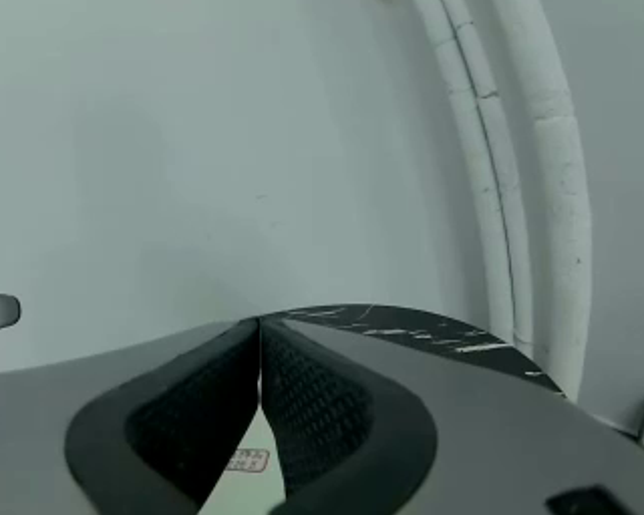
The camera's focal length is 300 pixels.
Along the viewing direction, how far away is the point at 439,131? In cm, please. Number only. 93.4
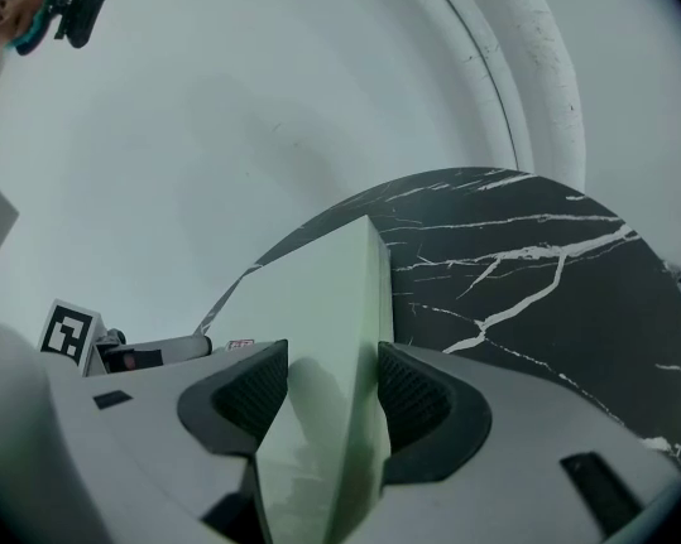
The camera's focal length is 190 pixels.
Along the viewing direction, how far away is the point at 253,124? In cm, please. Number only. 41.9
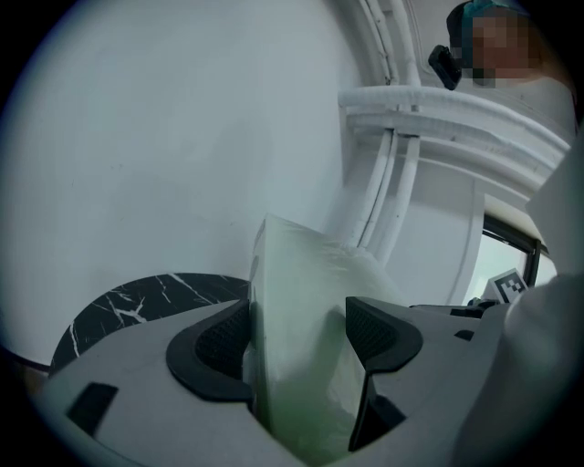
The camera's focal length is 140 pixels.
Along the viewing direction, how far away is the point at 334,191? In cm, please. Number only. 104.1
